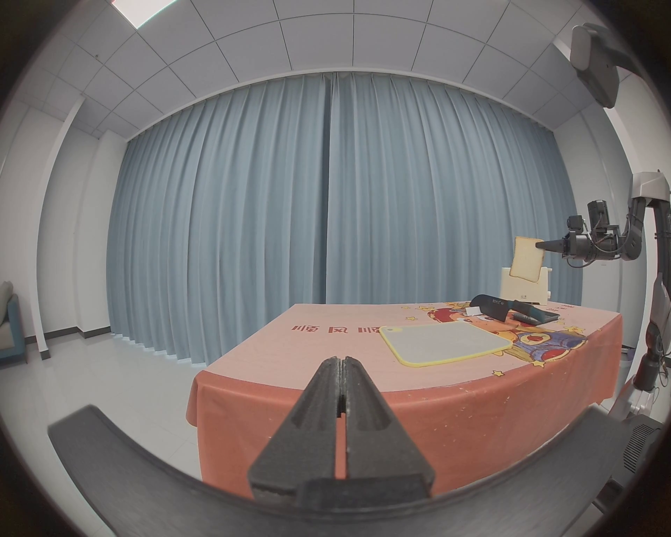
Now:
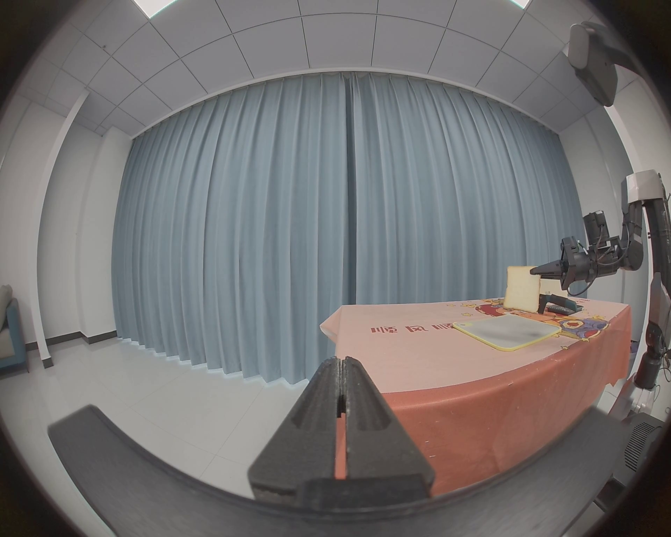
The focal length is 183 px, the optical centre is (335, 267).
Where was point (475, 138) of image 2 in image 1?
[459, 136]
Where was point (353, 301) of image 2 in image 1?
[323, 300]
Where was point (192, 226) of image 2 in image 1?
[178, 226]
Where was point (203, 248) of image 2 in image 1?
[188, 247]
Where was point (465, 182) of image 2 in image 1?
[446, 180]
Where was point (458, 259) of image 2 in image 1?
[435, 260]
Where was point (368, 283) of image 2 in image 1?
[338, 282]
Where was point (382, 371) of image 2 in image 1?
[258, 364]
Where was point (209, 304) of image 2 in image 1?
[192, 300]
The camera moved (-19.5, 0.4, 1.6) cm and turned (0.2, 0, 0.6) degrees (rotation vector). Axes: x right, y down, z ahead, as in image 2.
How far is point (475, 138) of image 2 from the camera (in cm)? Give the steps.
In image 1: (459, 136)
Lens distortion: too large to triangulate
Estimated depth: about 119.6 cm
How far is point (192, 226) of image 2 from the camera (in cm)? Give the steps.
In image 1: (178, 226)
Lens distortion: too large to triangulate
Estimated depth: about 129.0 cm
